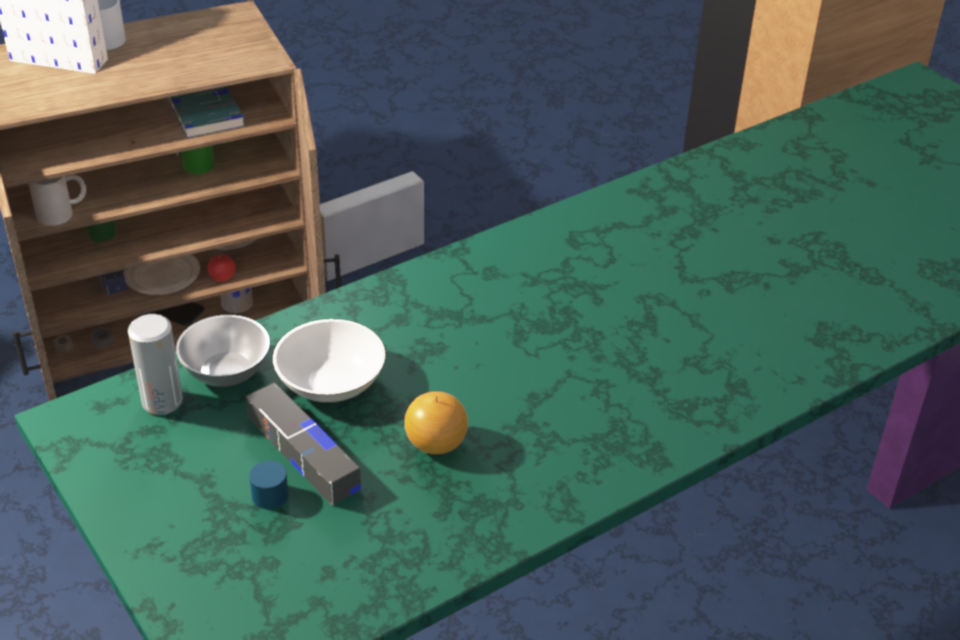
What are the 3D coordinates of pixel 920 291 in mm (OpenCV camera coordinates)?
(650, -42, 2034)

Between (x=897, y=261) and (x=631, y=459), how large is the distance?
60.9 cm

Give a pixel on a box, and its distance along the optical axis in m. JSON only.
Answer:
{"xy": [304, 443], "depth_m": 1.714}

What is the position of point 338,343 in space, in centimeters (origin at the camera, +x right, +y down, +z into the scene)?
(-19.4, 3.2, 188.9)

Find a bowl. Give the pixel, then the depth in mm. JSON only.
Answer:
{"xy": [329, 360], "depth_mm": 1884}

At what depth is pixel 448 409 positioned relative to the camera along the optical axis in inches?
67.77

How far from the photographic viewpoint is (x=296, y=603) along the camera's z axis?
5.170ft

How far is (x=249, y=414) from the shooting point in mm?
1792

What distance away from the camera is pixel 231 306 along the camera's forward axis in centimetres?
326.3

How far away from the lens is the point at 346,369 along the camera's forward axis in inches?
73.70

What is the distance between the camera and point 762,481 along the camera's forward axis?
2.917m

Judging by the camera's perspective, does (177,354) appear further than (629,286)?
No

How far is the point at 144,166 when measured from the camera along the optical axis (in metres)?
3.041

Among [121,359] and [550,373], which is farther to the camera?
[121,359]

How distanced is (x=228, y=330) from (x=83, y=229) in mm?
1325

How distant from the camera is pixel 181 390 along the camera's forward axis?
181.1 centimetres

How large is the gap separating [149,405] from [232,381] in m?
0.110

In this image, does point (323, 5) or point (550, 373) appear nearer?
point (550, 373)

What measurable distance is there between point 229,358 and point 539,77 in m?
2.468
